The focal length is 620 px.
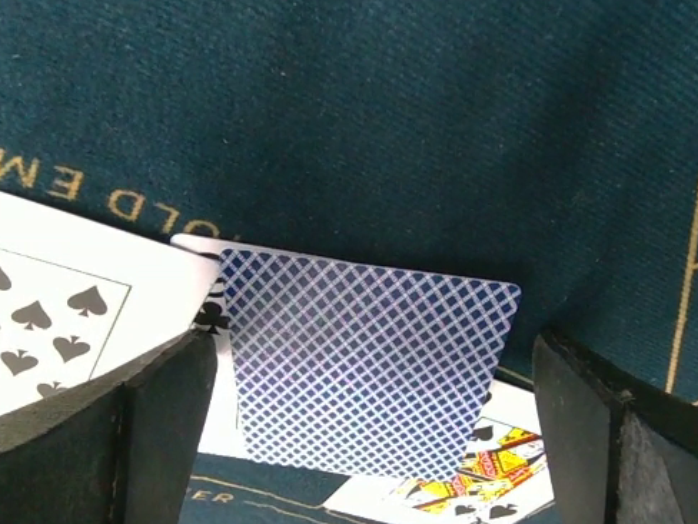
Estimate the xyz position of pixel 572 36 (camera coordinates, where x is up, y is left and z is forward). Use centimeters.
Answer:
(3.4, -3.4, 9.1)

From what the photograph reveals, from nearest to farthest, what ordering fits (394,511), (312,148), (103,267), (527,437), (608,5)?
(608,5)
(312,148)
(103,267)
(527,437)
(394,511)

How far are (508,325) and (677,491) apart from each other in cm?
6.8

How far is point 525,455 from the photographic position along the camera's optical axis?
0.178m

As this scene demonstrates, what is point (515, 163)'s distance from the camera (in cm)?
10.8

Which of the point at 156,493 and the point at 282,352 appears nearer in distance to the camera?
the point at 156,493

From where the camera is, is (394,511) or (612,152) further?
(394,511)

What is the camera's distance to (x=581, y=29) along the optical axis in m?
0.090

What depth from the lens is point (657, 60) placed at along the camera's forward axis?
0.304ft

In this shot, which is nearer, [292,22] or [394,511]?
[292,22]

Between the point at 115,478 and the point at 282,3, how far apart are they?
77 millimetres

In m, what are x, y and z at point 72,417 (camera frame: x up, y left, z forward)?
(-0.022, 0.040, 0.092)

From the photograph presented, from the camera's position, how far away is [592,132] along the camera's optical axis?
102mm

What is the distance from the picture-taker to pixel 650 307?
0.430 feet

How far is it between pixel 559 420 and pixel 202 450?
110mm

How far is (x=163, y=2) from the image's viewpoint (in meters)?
0.094

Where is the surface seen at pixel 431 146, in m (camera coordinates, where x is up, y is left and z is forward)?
(0.020, -0.014, 0.107)

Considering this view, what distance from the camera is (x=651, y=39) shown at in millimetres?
90

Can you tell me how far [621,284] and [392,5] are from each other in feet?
0.248

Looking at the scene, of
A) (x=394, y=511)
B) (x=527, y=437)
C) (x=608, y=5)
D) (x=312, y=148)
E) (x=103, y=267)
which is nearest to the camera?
(x=608, y=5)

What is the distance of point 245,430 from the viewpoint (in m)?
0.177

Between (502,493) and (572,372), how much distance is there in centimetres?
9.8
